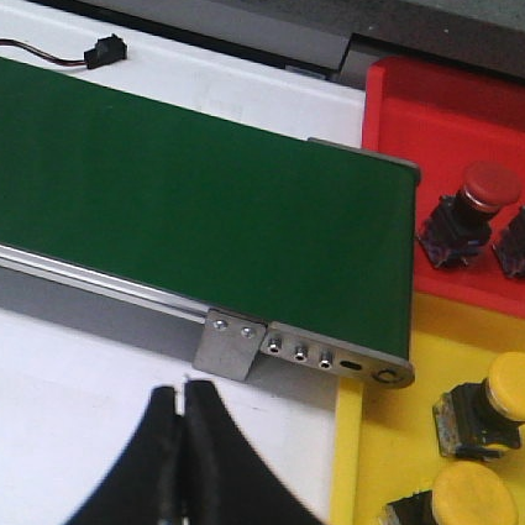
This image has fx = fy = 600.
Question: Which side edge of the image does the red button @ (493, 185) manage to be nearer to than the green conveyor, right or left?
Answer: right

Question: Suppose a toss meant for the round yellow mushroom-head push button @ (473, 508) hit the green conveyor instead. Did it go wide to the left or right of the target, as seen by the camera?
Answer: left

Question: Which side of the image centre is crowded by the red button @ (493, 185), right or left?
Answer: right

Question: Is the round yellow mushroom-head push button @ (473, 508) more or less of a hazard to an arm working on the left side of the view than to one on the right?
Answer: less

